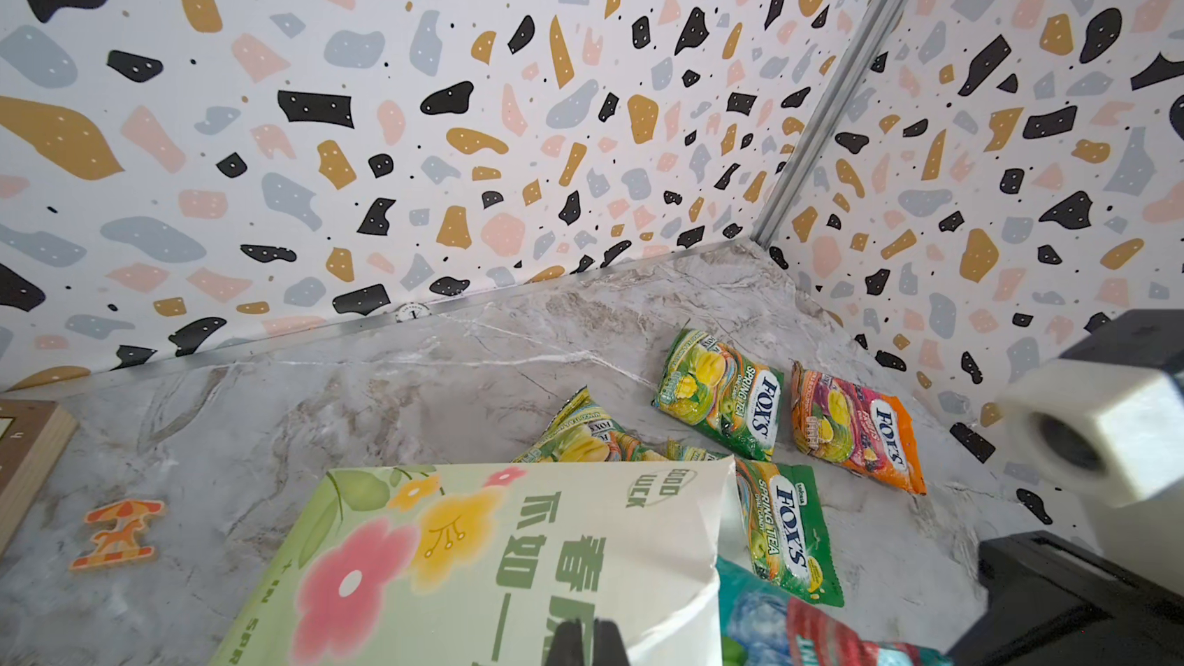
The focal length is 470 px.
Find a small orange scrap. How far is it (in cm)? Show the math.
Position in the image: (117, 531)
Endpoints: (114, 502), (120, 563)
Size in pixels = √((120 - 114)² + (563 - 502)²) = 61 px
Actual size ≈ 4.5 cm
Distance = focal length × actual size / size in pixels = 470 × 4.5 / 61 = 34.7 cm
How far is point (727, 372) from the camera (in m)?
0.548
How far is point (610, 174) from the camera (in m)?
0.592
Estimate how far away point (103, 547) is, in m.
0.334
